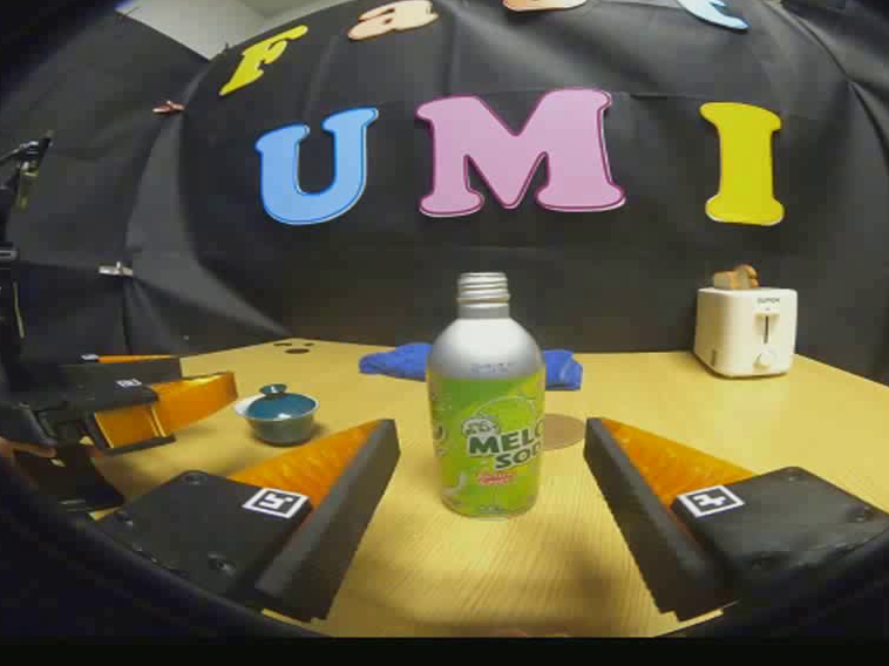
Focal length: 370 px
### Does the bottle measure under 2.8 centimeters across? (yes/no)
No

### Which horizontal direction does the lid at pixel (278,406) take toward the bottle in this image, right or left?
Right

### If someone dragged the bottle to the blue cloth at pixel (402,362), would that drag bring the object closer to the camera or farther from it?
Farther

